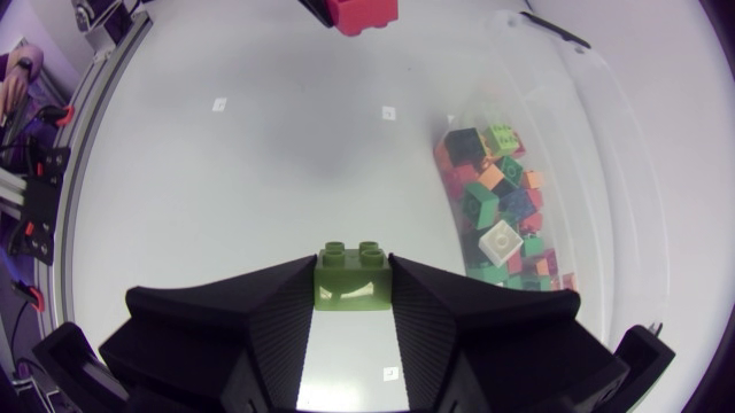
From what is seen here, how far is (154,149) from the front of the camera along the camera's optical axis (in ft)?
0.778

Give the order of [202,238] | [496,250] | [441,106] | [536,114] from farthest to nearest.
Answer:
[441,106]
[202,238]
[496,250]
[536,114]

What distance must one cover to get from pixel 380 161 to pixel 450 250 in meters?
0.120

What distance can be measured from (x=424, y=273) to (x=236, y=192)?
8.70 inches

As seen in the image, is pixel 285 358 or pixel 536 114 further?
pixel 536 114

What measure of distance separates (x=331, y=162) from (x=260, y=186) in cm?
7.6

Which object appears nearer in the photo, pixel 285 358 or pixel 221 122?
pixel 285 358

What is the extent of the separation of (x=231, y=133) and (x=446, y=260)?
266 millimetres

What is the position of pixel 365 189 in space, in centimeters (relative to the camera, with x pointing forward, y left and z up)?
(26.1, -0.9, 0.4)

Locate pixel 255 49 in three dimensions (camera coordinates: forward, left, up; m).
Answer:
(0.292, 0.136, 0.192)

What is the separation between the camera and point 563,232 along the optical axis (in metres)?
0.119

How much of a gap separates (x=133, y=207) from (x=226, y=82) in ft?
0.617

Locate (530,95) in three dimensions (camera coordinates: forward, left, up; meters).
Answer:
(0.149, -0.125, 0.070)

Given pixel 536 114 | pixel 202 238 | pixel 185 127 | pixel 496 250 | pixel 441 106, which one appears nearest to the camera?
pixel 536 114

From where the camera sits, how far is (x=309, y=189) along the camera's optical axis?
25.2cm

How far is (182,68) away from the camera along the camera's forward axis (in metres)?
0.271

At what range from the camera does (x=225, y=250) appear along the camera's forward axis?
0.224 meters

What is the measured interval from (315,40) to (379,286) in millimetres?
330

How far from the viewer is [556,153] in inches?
5.04

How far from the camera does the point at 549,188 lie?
0.444 feet

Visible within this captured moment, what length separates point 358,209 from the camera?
0.254 m

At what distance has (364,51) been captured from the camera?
1.030 feet

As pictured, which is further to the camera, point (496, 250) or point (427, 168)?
point (427, 168)
